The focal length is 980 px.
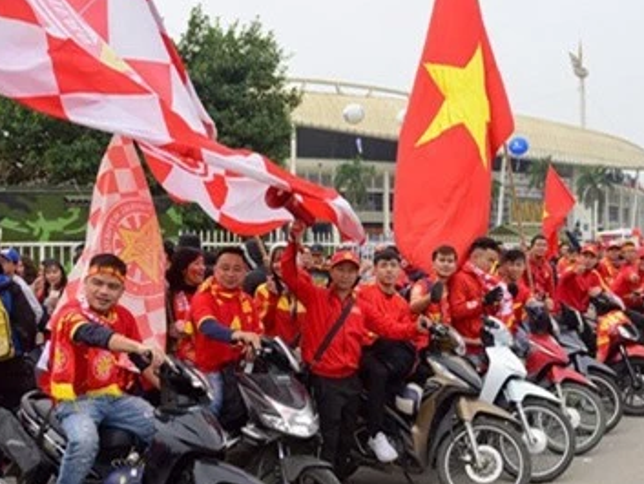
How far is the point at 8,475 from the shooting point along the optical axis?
5364 millimetres

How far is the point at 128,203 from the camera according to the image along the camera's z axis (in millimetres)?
7093

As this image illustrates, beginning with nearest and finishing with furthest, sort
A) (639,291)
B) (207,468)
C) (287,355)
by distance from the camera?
(207,468) < (287,355) < (639,291)

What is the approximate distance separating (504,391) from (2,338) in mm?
3274

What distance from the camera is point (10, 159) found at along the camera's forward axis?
22.3 m

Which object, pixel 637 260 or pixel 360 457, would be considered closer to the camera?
pixel 360 457

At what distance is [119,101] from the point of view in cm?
484

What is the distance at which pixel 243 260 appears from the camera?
581cm

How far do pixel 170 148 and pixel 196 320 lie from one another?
42.8 inches

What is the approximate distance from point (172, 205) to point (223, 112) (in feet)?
20.5

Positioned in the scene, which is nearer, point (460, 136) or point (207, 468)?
point (207, 468)

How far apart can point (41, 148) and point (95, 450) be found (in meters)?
18.7

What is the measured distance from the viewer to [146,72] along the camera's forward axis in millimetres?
6109

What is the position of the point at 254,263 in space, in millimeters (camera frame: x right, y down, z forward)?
(-474, 157, 7006)

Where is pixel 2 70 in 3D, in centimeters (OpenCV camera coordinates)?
(-145, -78, 467)

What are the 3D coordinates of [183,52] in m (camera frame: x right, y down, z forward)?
(-3.08, -4.24, 22.51)

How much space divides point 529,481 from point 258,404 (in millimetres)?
2083

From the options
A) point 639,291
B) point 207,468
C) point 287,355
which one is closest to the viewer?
point 207,468

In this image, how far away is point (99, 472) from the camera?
4.49 metres

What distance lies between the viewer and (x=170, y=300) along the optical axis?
7161 millimetres

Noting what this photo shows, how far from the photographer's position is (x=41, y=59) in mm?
4746

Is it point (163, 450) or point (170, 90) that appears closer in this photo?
point (163, 450)

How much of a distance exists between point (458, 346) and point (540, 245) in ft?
12.6
